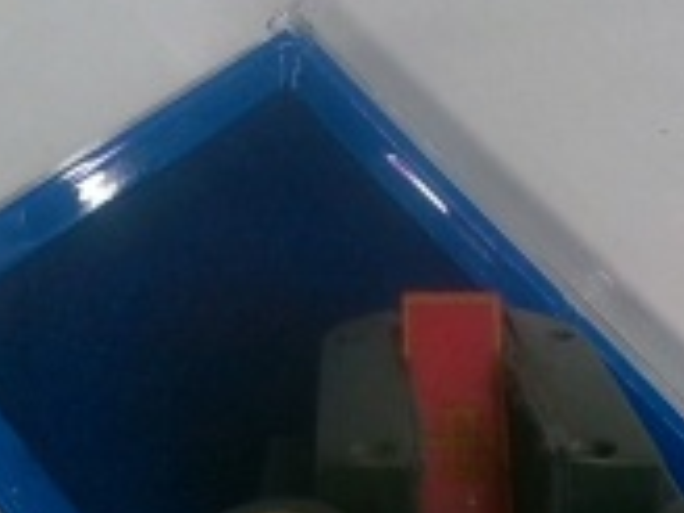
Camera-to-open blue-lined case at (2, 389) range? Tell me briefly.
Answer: About 4.9 inches from the camera.
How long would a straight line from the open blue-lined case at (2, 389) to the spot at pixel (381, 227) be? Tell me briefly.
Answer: 2.4 inches
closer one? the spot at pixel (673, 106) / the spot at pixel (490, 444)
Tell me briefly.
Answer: Going with the spot at pixel (490, 444).
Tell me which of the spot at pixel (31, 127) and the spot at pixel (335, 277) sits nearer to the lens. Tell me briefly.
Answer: The spot at pixel (335, 277), I think.
